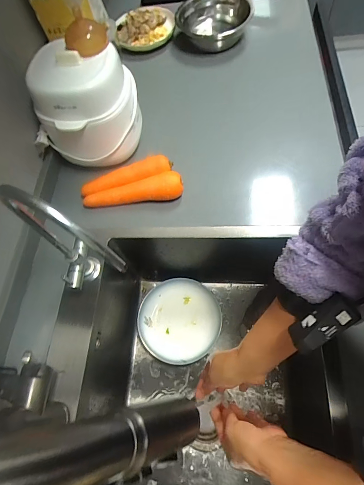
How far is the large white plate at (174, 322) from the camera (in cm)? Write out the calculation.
Endpoints: (179, 278), (179, 365)
True span ≈ 20.1 cm
Apparent span = 365 - 278 = 87 px
Focal length ≈ 300 px
Depth = focal length · true span / apparent span = 300 · 20.1 / 87 = 69.3 cm
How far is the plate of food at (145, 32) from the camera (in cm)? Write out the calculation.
Endpoints: (116, 29), (174, 29)
True span ≈ 16.4 cm
Apparent span = 174 - 116 = 58 px
Depth = focal length · true span / apparent span = 300 · 16.4 / 58 = 84.8 cm
